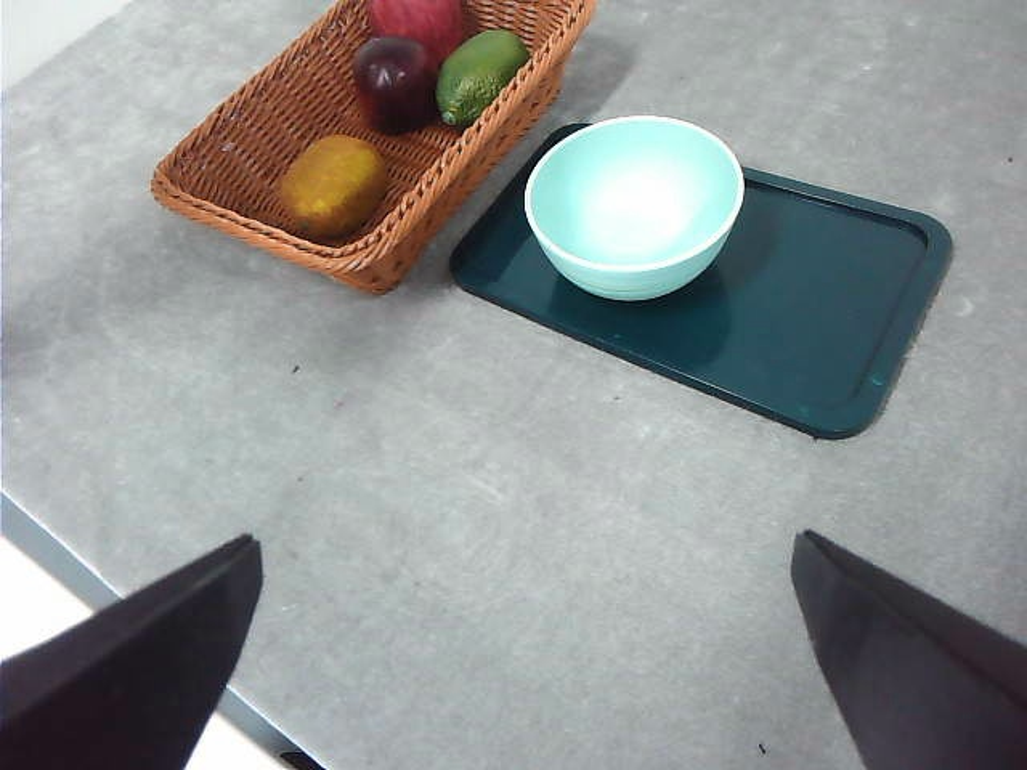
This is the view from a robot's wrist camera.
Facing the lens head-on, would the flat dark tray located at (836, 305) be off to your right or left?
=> left
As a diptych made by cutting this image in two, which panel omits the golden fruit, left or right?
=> right
